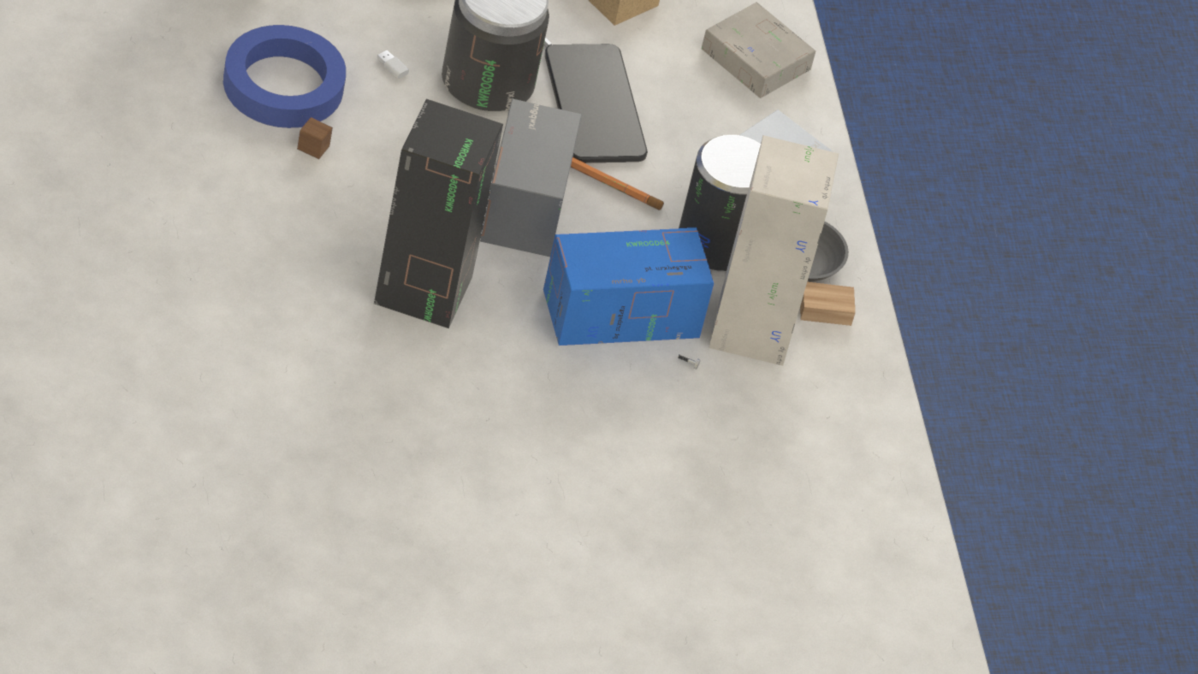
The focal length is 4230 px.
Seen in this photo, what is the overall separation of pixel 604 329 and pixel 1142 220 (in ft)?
5.335

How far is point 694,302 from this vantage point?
3.758 m

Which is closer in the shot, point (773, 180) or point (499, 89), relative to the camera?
point (773, 180)

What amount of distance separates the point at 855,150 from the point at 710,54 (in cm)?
120.8

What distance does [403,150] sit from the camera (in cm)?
362.0

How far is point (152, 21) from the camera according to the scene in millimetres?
3961

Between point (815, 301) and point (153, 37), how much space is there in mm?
671

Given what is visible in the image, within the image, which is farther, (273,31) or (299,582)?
(273,31)

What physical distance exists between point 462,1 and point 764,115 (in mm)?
323

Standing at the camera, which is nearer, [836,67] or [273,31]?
[273,31]

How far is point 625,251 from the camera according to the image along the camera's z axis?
3.753 m

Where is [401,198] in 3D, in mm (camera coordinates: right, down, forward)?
(-171, -120, 3660)

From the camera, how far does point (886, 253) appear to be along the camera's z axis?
16.813 ft

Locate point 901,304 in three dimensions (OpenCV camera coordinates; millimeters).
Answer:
(362, -38, 5070)

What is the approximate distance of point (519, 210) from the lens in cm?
379.9

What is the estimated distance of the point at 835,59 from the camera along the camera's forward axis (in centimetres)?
534.5

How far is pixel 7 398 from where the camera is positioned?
142.50 inches

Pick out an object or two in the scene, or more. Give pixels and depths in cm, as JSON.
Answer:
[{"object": "box", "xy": [773, 250], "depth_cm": 369.0}]
